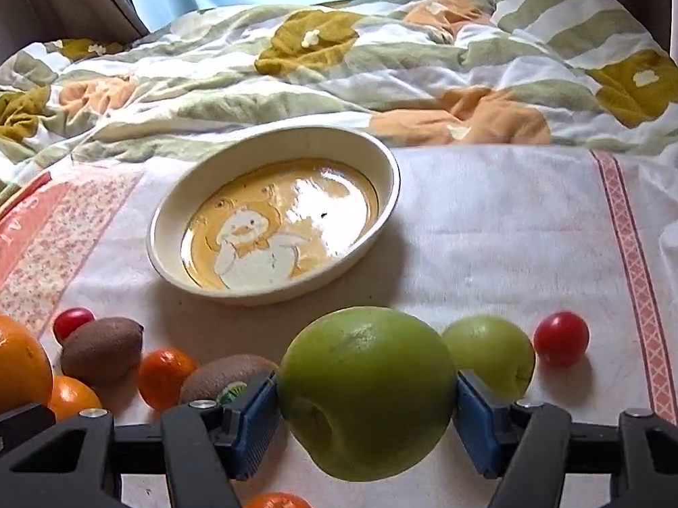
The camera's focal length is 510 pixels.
**In a depth map coloured red for near and blue for far, would the red cherry tomato at (559, 341) be bluer than the green apple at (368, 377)?**
yes

**If your gaze crosses the photo side to side and lands on the small orange fruit at (165, 369) later than the green apple, which edge is it heading toward, right or left?**
left

**If the green apple drifted to the right in the image and the small orange fruit at (165, 369) didn't move, would the two get closer horizontally?**
no

**A puck slides from the red cherry tomato at (559, 341) horizontally toward the left border of the image. Will it go over the image's central vertical line?**
yes

**In a camera frame with z pointing forward, is the z-offset from the green apple to the red cherry tomato at (559, 341) negative or positive?**
positive

